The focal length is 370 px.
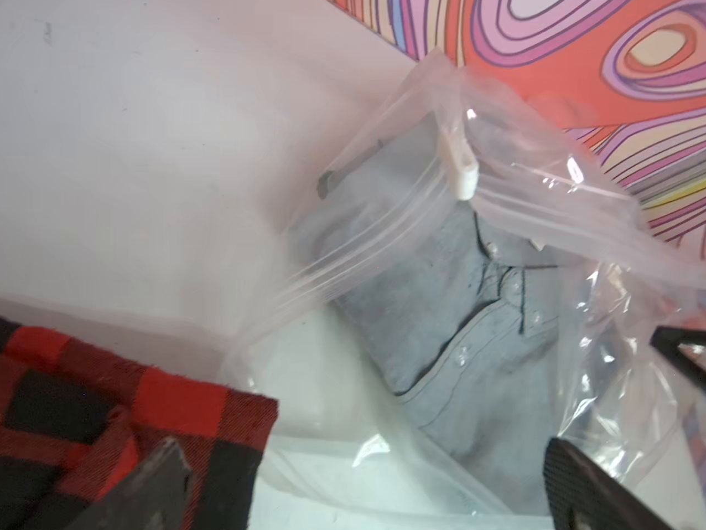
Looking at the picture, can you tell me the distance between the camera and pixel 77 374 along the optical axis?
0.175 meters

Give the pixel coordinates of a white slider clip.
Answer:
(460, 167)

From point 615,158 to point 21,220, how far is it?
799 mm

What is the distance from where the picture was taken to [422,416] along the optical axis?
23.5cm

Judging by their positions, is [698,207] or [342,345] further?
[698,207]

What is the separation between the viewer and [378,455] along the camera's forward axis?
0.880 feet

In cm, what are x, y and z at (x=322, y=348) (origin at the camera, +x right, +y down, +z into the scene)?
(-2.2, 5.7, 27.3)

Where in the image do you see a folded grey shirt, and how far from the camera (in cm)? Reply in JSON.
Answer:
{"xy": [473, 364], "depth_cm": 25.0}

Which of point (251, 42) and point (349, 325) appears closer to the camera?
point (349, 325)

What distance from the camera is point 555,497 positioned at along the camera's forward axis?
0.089 metres

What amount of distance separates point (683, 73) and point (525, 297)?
49.7 cm

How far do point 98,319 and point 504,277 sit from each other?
0.855 ft

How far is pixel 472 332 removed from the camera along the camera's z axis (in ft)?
0.827

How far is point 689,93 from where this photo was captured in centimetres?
53.0

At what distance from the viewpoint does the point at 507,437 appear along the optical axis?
252 mm

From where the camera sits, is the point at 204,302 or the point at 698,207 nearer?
the point at 204,302

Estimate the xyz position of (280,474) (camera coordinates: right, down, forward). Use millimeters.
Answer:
(-44, 119, 230)

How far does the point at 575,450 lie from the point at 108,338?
22.2 centimetres

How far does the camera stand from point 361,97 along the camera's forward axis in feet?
1.303
